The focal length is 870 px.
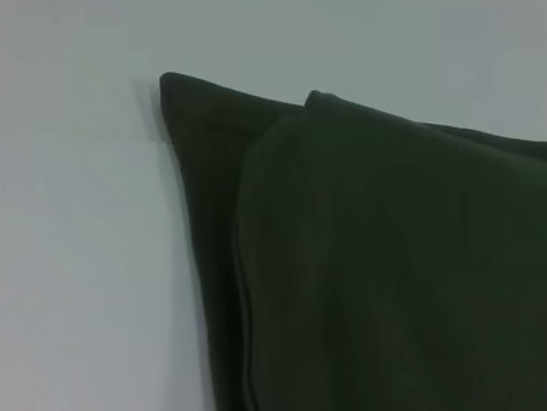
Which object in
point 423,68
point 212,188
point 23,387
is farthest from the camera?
point 423,68

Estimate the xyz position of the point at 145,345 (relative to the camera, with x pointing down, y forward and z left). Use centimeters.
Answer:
(4.0, 24.9, 3.7)

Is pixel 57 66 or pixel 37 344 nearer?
pixel 37 344

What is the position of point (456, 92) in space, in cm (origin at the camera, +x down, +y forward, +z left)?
(-5.2, 40.4, -8.3)

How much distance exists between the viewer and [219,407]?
245mm

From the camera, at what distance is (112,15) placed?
35.5 cm

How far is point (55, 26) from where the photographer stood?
0.34 metres

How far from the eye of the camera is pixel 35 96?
1.000ft

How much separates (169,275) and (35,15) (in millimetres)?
134

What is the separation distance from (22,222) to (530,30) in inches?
12.41

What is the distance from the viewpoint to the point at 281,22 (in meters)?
0.40

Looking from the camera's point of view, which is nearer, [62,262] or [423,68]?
[62,262]

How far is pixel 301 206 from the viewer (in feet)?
1.00

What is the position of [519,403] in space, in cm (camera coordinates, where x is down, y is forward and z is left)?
(6.1, 28.3, -7.6)

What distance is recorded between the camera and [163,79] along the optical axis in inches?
13.00

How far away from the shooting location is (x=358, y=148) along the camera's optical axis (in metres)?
0.34

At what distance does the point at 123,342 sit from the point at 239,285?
1.79 inches

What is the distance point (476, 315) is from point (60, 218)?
0.14 meters

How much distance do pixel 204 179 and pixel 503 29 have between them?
9.09 inches

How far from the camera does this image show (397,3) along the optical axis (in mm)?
446

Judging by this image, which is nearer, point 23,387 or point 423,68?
point 23,387

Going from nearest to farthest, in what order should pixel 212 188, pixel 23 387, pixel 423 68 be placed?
pixel 23 387 < pixel 212 188 < pixel 423 68

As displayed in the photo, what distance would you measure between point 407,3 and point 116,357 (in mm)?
276
